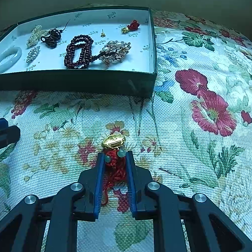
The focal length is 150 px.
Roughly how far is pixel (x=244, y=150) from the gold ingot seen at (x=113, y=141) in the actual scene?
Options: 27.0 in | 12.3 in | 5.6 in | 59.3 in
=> 5.6 in
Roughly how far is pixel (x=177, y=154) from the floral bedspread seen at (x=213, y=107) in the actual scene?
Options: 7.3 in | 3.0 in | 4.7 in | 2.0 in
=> 3.0 in
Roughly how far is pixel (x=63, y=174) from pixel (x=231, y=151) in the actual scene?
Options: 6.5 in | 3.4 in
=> 6.5 in
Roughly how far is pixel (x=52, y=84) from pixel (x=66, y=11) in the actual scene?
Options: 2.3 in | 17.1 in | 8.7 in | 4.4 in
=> 8.7 in
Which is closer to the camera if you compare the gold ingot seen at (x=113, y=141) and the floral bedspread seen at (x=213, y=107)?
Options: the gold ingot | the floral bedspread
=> the gold ingot
